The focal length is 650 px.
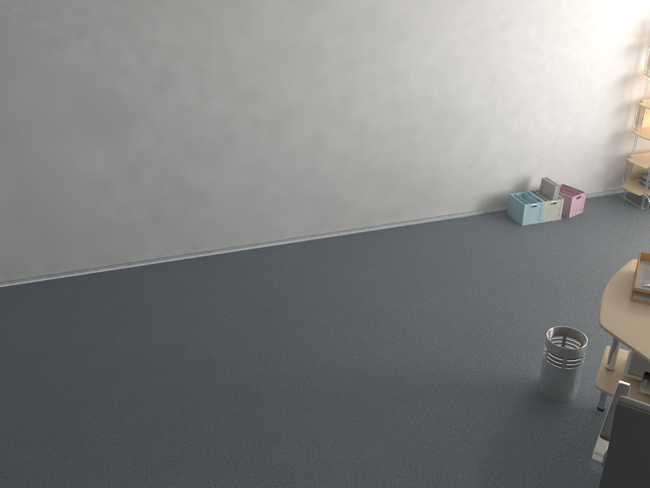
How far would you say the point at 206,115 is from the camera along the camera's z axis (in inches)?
188

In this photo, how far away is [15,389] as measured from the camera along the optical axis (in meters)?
3.82

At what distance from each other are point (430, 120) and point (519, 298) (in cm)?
162

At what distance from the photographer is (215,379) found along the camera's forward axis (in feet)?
12.7

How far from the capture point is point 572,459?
3.27 metres

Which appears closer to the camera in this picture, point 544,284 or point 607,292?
point 607,292

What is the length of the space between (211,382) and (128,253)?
1687mm

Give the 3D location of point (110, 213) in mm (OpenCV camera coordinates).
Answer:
(-1627, -231, 4895)

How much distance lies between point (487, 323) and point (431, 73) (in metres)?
2.03

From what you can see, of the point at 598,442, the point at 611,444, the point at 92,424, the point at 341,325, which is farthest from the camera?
the point at 341,325

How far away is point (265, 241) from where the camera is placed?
5.36 m

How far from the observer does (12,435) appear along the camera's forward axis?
11.4ft

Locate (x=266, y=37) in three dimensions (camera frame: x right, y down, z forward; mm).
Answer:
(-414, -1473, 4641)

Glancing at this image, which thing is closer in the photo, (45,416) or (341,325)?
(45,416)

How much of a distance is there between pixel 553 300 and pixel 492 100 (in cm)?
178

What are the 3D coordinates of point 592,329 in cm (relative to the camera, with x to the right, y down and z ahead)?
(172, 55, 423)

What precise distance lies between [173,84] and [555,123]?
10.5ft

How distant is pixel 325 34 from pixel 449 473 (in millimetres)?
3123

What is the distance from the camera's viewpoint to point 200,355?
4082 millimetres

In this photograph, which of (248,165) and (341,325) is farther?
(248,165)

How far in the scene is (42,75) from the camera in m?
4.34

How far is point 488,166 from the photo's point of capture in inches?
222

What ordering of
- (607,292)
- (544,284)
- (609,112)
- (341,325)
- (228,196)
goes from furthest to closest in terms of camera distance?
1. (609,112)
2. (228,196)
3. (544,284)
4. (341,325)
5. (607,292)
